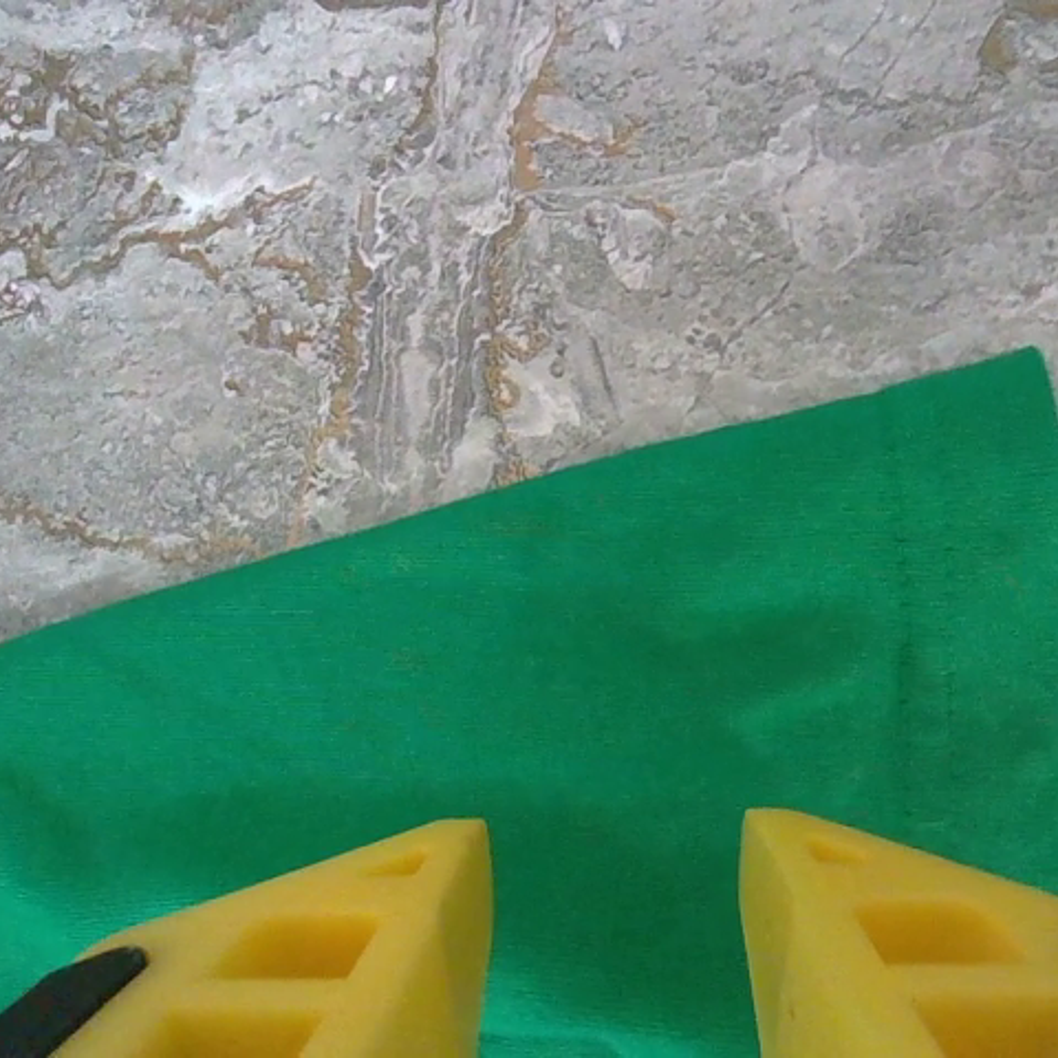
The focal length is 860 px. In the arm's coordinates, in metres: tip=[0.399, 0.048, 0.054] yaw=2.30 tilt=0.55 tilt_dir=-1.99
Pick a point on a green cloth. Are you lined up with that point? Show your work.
Green cloth: pixel (836, 611)
Where the gripper would land: (668, 787)
Gap right in the image ≈ 0.025 m
Gap up in the image ≈ 0.025 m
Image right, in the arm's axes = (cos(yaw), sin(yaw)) = (cos(2.30), sin(2.30)) = (-0.666, 0.746)
Image up, in the arm's axes = (-sin(yaw), cos(yaw)) = (-0.746, -0.666)
Move = gap right * image right + gap up * image up = 0.025 * (-0.666, 0.746) + 0.025 * (-0.746, -0.666) = (-0.035, 0.002) m
Target = tip + move = (0.399, 0.048) + (-0.035, 0.002) = (0.364, 0.050) m
Length of the move = sqrt((-0.035)^2 + 0.002^2) = 0.035 m
Lined up (within 0.02 m)? 0.035 >= 0.02, so no
